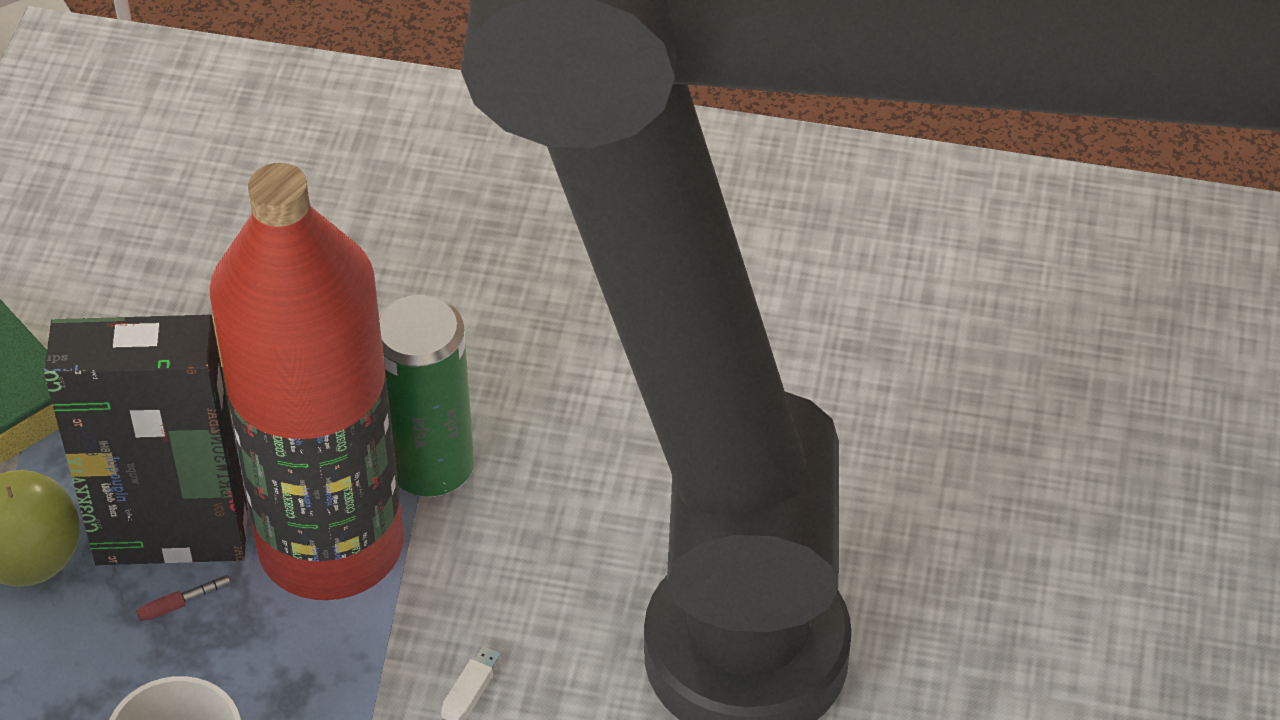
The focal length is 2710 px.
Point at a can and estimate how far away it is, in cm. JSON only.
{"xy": [428, 394], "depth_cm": 156.4}
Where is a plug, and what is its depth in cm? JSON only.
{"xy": [179, 599], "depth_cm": 158.6}
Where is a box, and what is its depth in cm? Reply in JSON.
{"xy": [148, 438], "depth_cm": 152.0}
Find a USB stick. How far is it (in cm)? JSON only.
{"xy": [470, 685], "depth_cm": 155.0}
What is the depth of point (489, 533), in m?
1.629
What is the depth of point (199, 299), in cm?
174.7
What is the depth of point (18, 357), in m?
1.673
